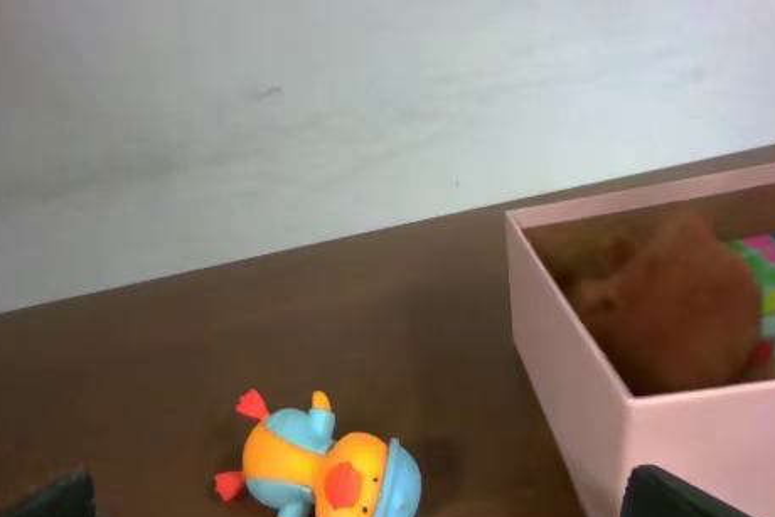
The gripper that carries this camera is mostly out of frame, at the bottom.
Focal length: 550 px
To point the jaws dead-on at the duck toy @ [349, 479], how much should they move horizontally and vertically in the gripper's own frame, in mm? 8 millimeters left and 117 millimeters down
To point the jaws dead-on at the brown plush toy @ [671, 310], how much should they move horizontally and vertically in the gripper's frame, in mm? 158 millimeters right and 55 millimeters down
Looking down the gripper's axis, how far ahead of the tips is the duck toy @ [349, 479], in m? about 0.126 meters
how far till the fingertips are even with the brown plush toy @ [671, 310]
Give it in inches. about 7.2 inches
